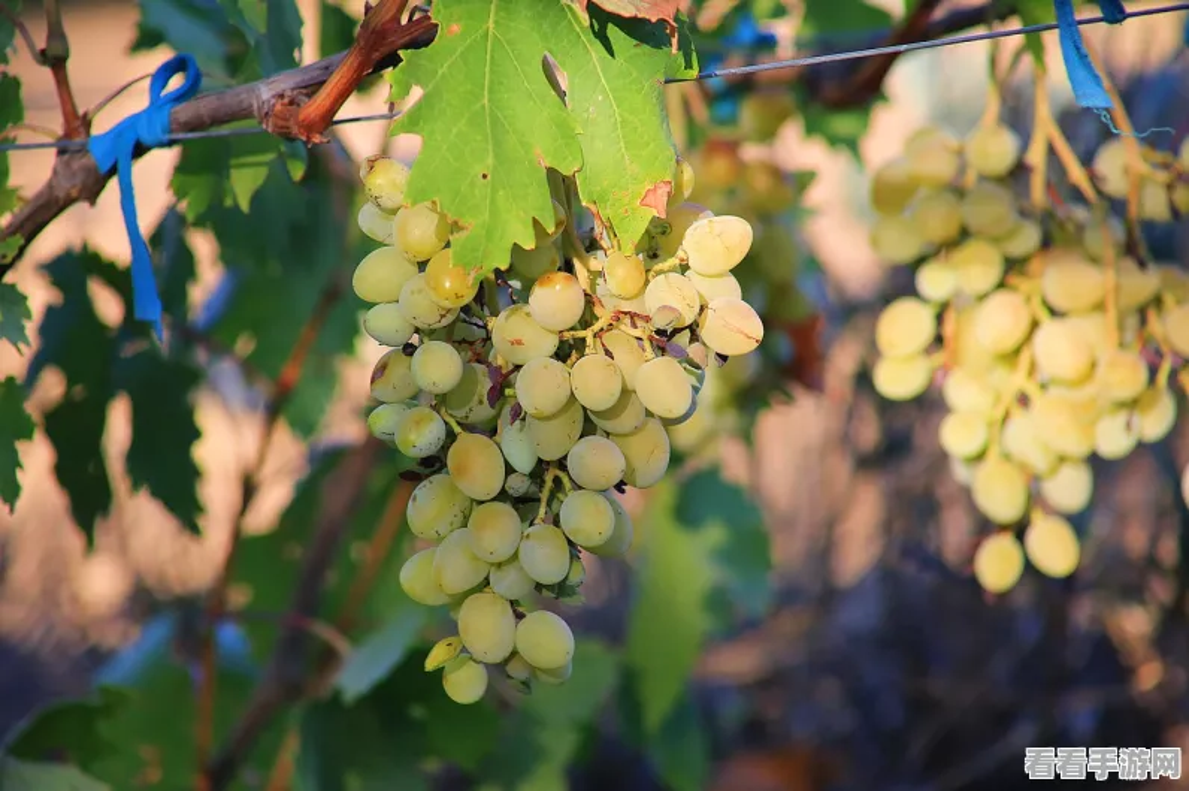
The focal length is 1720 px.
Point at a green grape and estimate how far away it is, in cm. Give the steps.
Position in the image: (487, 627)
Endpoints: (480, 594), (495, 663)
Size in pixels = sqrt((495 - 480)^2 + (663 - 594)^2) = 71 px
Actual size ≈ 2.3 cm
Depth = focal length * actual size / size in pixels = 1720 * 2.3 / 71 = 55.7 cm
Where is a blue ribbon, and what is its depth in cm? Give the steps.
Position in the image: (123, 157)
Endpoints: (135, 316), (165, 62)
Size in pixels = sqrt((165 - 135)^2 + (316 - 62)^2) = 256 px
Actual size ≈ 9.1 cm
Depth = focal length * actual size / size in pixels = 1720 * 9.1 / 256 = 61.1 cm
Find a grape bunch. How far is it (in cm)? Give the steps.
Position in the image: (534, 404)
Endpoints: (457, 700), (569, 184)
Size in pixels = sqrt((569 - 457)^2 + (700 - 184)^2) = 528 px
Actual size ≈ 17.0 cm
Depth = focal length * actual size / size in pixels = 1720 * 17.0 / 528 = 55.4 cm
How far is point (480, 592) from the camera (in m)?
0.576
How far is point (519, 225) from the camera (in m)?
0.522
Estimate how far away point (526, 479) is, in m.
0.559
